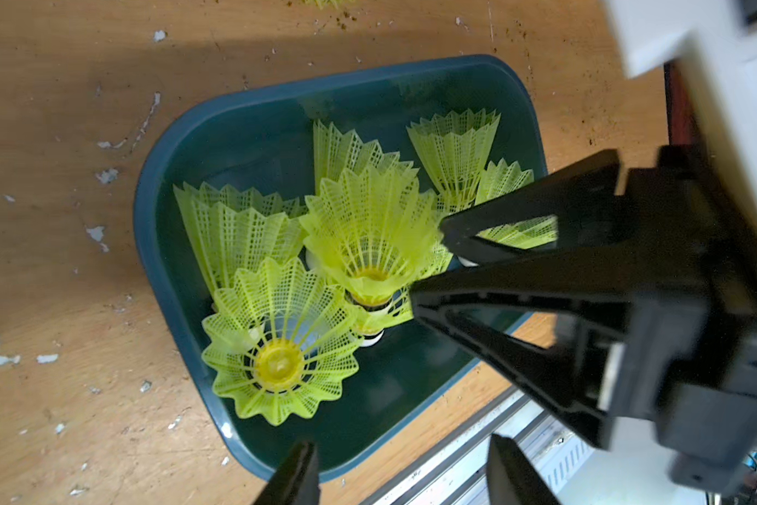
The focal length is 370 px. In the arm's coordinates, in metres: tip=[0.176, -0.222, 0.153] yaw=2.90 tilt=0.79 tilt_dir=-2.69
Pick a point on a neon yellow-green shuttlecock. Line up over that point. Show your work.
Neon yellow-green shuttlecock: at (280, 325)
Where the gripper would land: (266, 361)
Offset right in the image ≈ 0.008 m
Offset up in the image ≈ 0.014 m
Image right, in the arm's axes = (cos(yaw), sin(yaw)) = (cos(2.90), sin(2.90)) = (-0.971, 0.239)
Image up, in the arm's axes = (-sin(yaw), cos(yaw)) = (-0.239, -0.971)
Move = offset right * image right + offset up * image up = 0.008 * (-0.971, 0.239) + 0.014 * (-0.239, -0.971) = (-0.011, -0.012) m
Goal = tip + move = (0.176, -0.222) + (-0.011, -0.012) = (0.165, -0.234) m
Distance to move = sqrt((-0.011)^2 + (-0.012)^2) = 0.016 m
Lined up already (within 0.02 m)? 0.016 < 0.02, so yes
